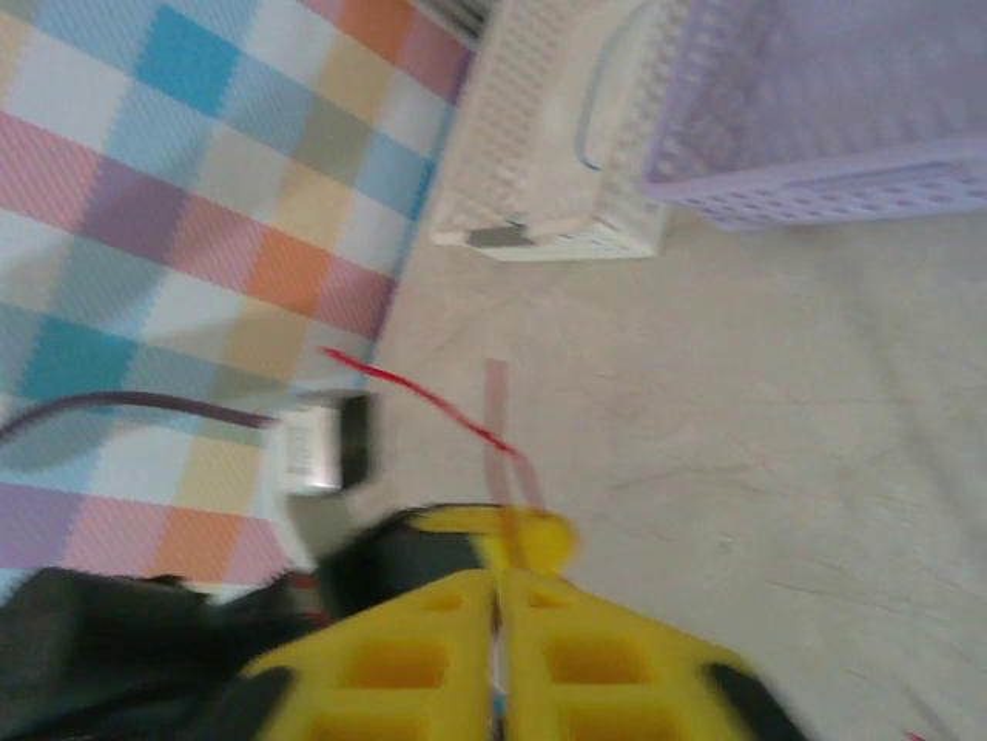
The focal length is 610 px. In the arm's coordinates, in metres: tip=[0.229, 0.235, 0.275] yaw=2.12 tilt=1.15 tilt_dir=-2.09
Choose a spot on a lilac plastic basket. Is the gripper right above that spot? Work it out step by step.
Lilac plastic basket: at (813, 111)
Spot straight below the gripper: (961, 650)
Offset right in the image ~ 0.017 m, after correcting for the viewing angle (in raw pixels, the point is left of the landing spot)
Offset up in the image ~ 0.306 m
Image right, in the arm's axes = (cos(yaw), sin(yaw)) = (cos(2.12), sin(2.12)) = (-0.522, 0.853)
Image up, in the arm's axes = (-sin(yaw), cos(yaw)) = (-0.853, -0.522)
Move = offset right * image right + offset up * image up = 0.017 * (-0.522, 0.853) + 0.306 * (-0.853, -0.522) = (-0.270, -0.145) m
New position = tip + move = (0.229, 0.235) + (-0.270, -0.145) = (-0.041, 0.090) m
Distance to move = sqrt((-0.270)**2 + (-0.145)**2) = 0.306 m
Lined up (within 0.02 m)? 0.306 >= 0.02, so no
